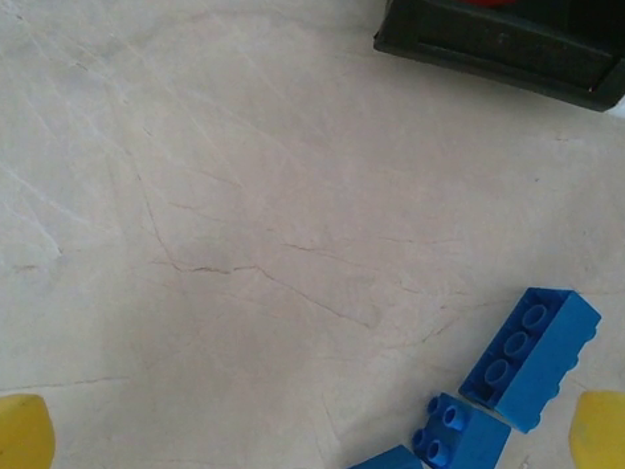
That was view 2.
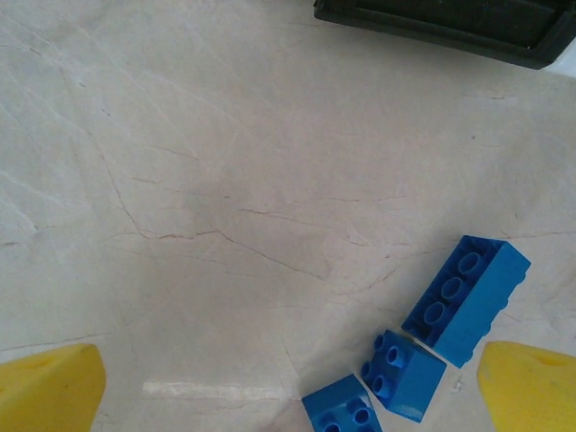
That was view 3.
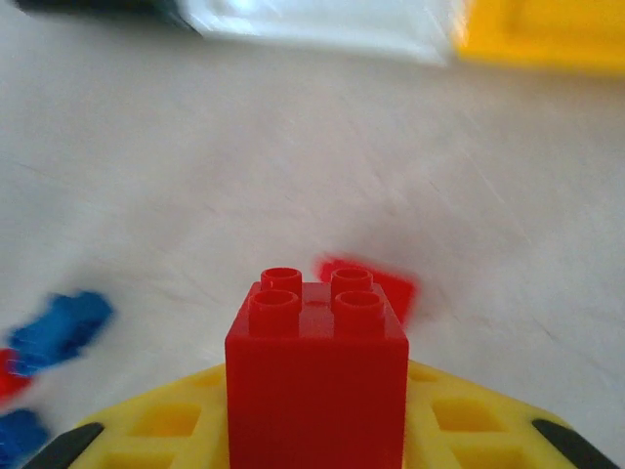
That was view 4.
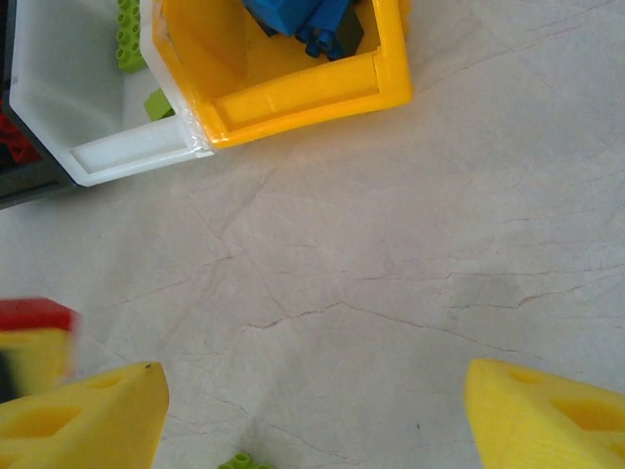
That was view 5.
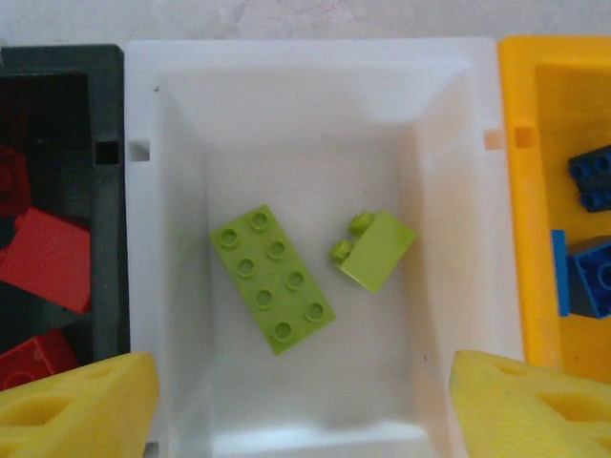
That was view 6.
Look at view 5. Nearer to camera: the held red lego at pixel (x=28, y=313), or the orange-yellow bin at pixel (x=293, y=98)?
The held red lego
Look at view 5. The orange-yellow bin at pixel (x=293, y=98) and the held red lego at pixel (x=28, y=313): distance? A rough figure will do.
Around 16 cm
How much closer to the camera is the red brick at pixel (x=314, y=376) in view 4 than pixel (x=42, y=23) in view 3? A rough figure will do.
10 cm
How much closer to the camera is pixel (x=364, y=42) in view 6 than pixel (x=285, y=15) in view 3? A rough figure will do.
7 cm
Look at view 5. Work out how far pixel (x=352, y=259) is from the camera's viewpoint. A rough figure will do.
Around 22 cm
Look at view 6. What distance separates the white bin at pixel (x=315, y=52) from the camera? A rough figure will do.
Around 12 cm
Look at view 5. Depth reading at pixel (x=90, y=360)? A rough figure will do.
Around 30 cm
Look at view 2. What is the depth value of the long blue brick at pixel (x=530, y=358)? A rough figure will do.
Around 23 cm
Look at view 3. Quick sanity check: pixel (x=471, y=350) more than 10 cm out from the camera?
Yes
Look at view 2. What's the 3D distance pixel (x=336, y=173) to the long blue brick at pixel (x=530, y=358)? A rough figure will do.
Around 12 cm
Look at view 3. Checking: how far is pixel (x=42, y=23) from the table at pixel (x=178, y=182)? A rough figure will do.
Around 9 cm
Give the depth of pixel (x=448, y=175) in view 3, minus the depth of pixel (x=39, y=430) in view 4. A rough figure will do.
-4 cm
